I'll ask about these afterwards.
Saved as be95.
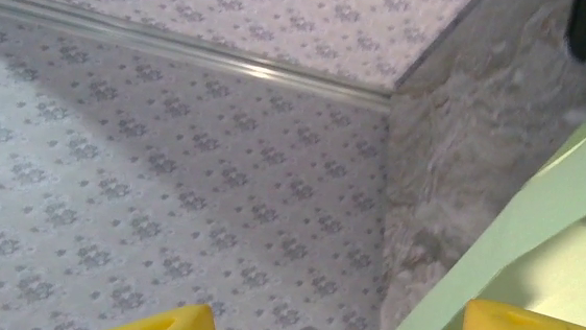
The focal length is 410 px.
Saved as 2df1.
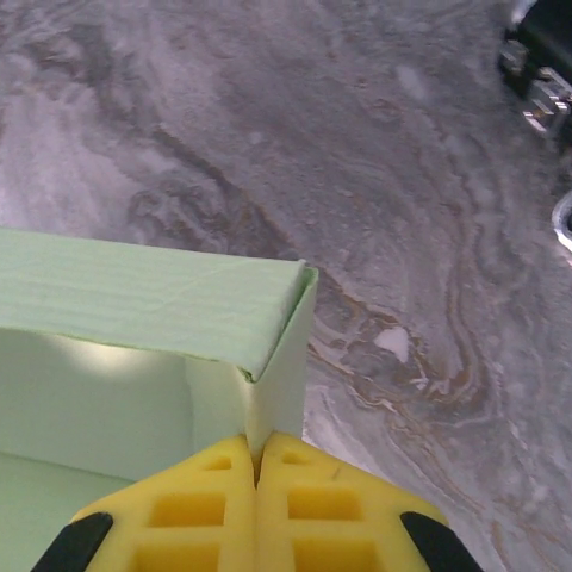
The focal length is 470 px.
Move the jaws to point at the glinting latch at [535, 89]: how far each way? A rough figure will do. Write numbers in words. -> fifteen centimetres right; six centimetres up
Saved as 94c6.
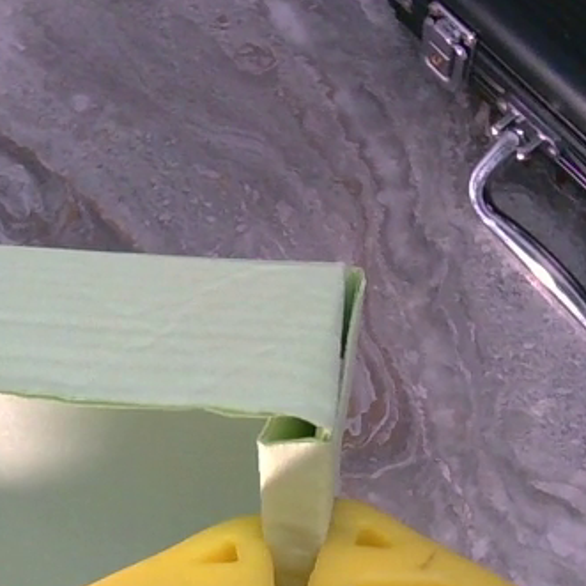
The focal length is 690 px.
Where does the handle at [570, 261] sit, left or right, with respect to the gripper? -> right
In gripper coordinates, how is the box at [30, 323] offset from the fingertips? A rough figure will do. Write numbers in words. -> three centimetres left; three centimetres up; one centimetre forward
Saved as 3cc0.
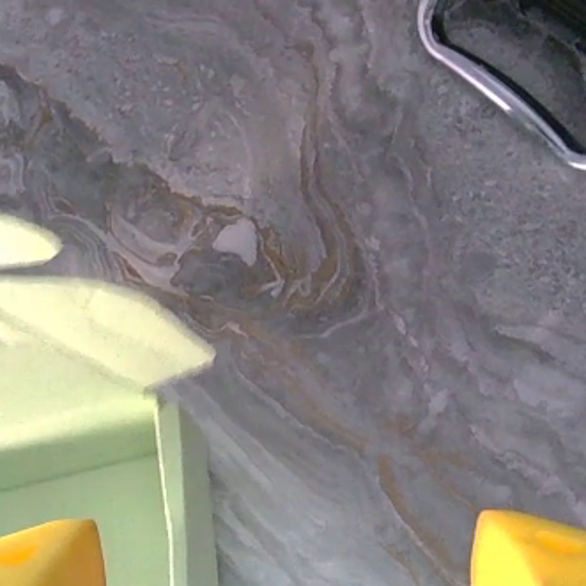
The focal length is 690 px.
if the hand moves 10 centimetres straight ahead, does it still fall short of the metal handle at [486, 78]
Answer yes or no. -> yes
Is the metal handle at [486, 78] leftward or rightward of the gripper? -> right
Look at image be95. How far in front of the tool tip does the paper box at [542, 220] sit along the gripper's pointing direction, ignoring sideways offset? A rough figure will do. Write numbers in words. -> seven centimetres
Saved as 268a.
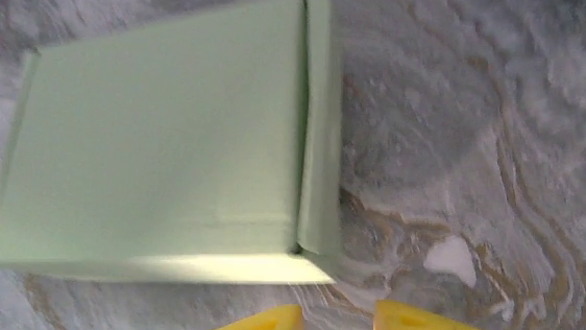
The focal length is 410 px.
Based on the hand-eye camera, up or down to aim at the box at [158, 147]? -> up
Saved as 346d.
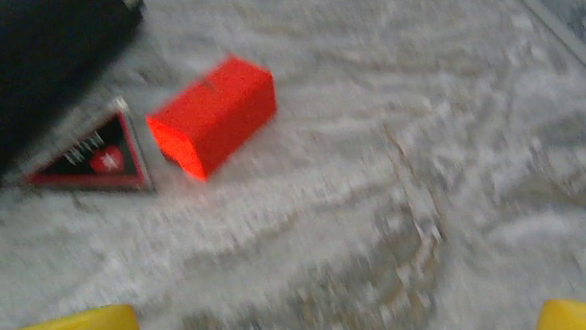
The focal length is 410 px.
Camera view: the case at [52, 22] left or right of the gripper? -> left
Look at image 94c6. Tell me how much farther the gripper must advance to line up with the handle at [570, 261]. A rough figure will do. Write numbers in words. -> twenty centimetres
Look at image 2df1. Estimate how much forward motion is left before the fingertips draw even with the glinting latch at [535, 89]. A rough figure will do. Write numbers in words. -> twenty centimetres
